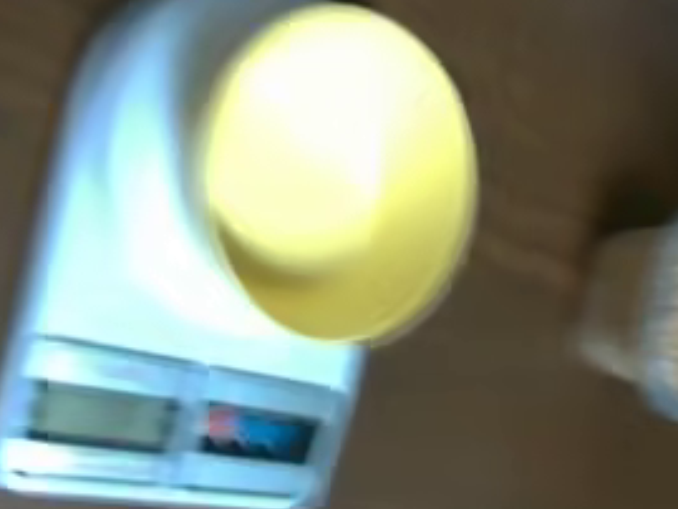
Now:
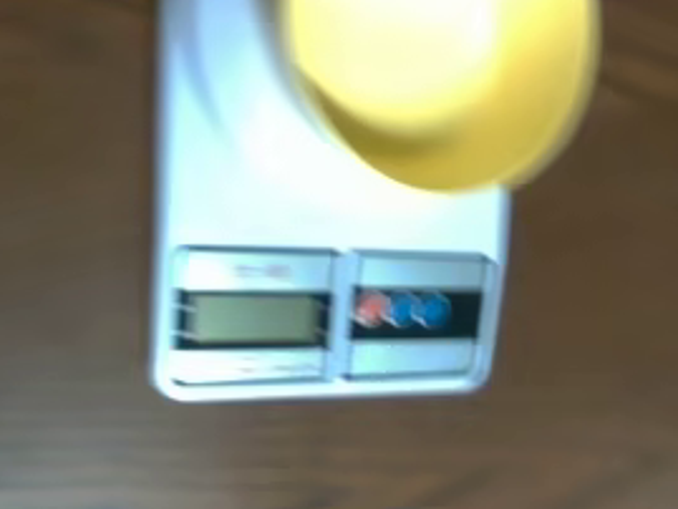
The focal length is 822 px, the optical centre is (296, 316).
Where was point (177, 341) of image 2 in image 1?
[18, 429]
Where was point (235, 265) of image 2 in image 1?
[92, 362]
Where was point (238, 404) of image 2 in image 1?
[66, 499]
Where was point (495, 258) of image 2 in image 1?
[343, 394]
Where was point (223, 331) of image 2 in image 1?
[66, 425]
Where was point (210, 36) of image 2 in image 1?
[121, 143]
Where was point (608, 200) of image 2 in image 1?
[447, 353]
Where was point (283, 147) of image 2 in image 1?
[166, 259]
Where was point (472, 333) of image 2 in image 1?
[308, 462]
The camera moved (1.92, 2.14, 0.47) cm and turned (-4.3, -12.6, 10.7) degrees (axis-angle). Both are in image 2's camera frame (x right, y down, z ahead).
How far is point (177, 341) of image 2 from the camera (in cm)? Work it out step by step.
Match in image 1: (18, 429)
Lens distortion: small
Without the rotation = (18, 429) rotated by (4.3, 12.6, -10.7) degrees = (227, 394)
Parallax in y = 394 - 341 = 53 px
Pixels from centre = 394 - 316 = 78 px
Depth = (focal length * move down - pixels from centre * move ahead) / parallax = (822 * 2.14 - 78 * 0.47) / 53 = (1759.08 - 36.66) / 53 = 1722.42 / 53 = 32.5 cm
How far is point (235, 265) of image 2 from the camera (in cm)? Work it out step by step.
Match in image 1: (92, 362)
Lens distortion: small
Without the rotation = (92, 362) rotated by (4.3, 12.6, -10.7) degrees = (282, 319)
Parallax in y = 319 - 265 = 54 px
Pixels from centre = 319 - 316 = 3 px
Depth = (focal length * move down - pixels from centre * move ahead) / parallax = (822 * 2.14 - 3 * 0.47) / 54 = (1759.08 - 1.41) / 54 = 1757.67 / 54 = 32.5 cm
